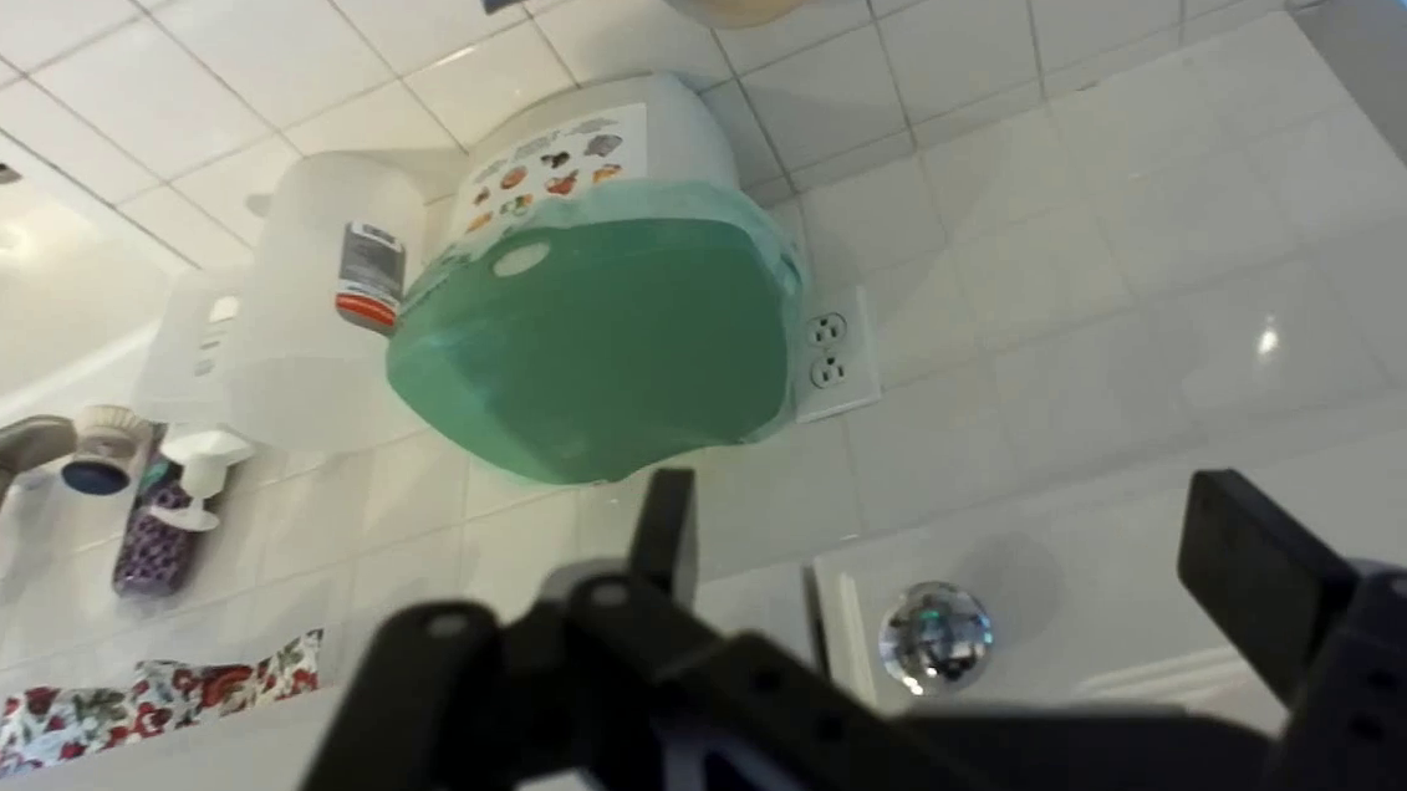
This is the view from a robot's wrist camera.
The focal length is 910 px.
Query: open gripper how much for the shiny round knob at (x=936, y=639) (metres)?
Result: ~0.028 m
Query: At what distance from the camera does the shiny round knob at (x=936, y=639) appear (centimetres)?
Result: ~25.0 cm
